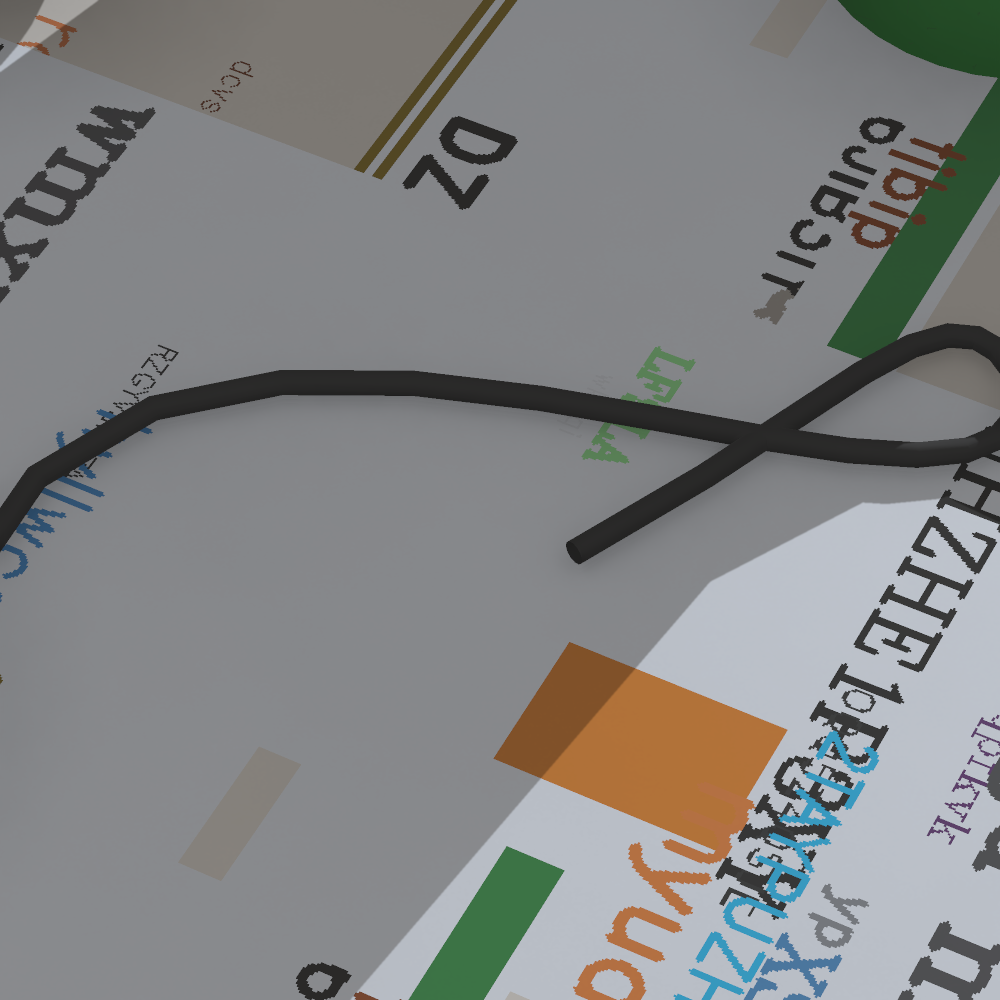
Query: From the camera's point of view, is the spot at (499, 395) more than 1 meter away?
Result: No.
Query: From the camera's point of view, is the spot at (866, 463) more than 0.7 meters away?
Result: Yes.
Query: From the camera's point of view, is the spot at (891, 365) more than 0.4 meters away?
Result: Yes.
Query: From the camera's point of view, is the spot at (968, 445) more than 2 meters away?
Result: No.
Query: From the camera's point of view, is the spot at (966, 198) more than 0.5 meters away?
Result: Yes.
